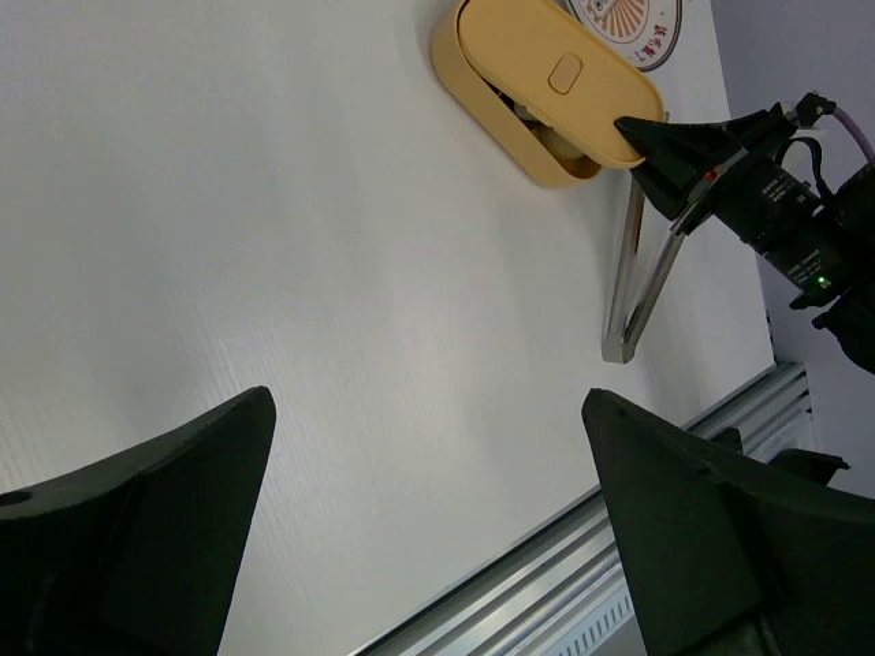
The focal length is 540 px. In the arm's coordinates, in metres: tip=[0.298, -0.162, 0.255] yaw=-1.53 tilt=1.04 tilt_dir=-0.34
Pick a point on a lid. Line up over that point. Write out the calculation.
Lid: at (524, 47)
Spot straight below the gripper: (237, 379)
Gap right in the image ≈ 0.199 m
Gap up in the image ≈ 0.269 m
Image right, in the arm's axes = (cos(yaw), sin(yaw)) = (cos(-1.53), sin(-1.53)) = (0.041, -0.999)
Image up, in the arm's axes = (-sin(yaw), cos(yaw)) = (0.999, 0.041)
Move = gap right × image right + gap up × image up = 0.199 × (0.041, -0.999) + 0.269 × (0.999, 0.041) = (0.277, -0.188) m
Target = tip + move = (0.298, -0.162) + (0.277, -0.188) = (0.575, -0.350) m
Length of the move = √(0.277² + (-0.188)²) = 0.335 m
Lined up before the move (within 0.02 m)? 0.335 ≥ 0.02, so no
